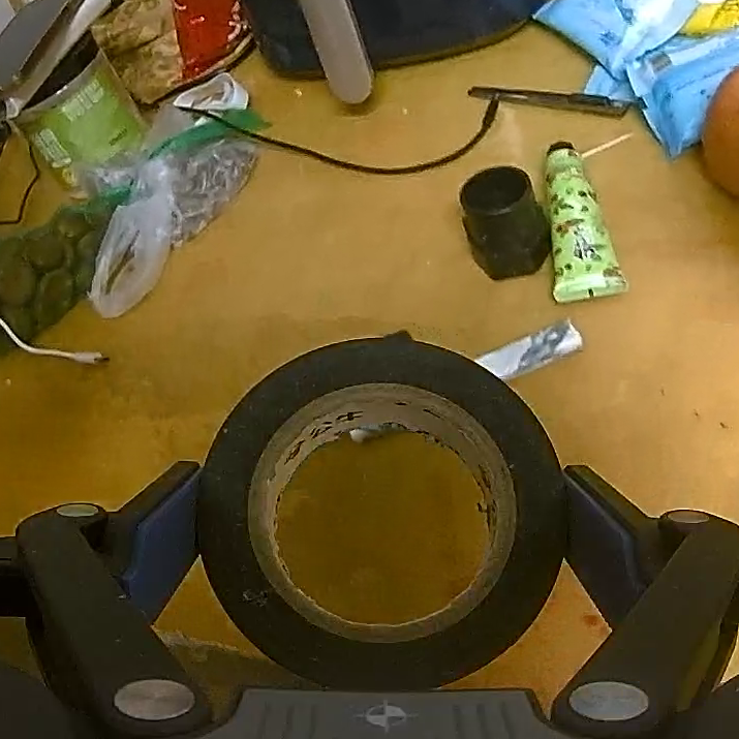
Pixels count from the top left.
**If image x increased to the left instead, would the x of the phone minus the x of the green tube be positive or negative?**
positive

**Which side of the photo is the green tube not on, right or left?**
left

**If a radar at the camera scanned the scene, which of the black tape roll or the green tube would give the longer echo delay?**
the green tube

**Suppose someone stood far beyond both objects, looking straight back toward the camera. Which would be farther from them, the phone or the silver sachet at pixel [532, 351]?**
the silver sachet

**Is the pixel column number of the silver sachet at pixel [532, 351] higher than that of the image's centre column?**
yes

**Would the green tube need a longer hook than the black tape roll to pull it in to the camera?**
yes

